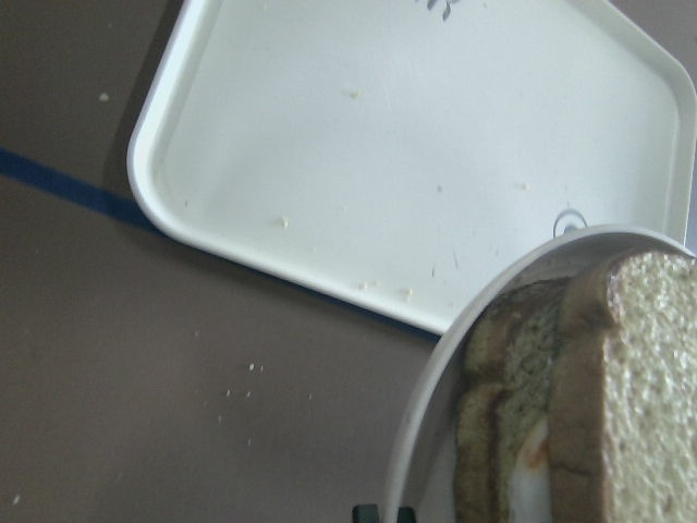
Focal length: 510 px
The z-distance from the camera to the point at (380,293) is 0.28 meters.
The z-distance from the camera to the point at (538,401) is 0.15 meters.
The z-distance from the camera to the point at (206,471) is 0.23 meters.
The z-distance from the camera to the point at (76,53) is 0.22 meters.
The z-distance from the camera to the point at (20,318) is 0.20 meters.
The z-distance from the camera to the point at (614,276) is 0.14 meters.
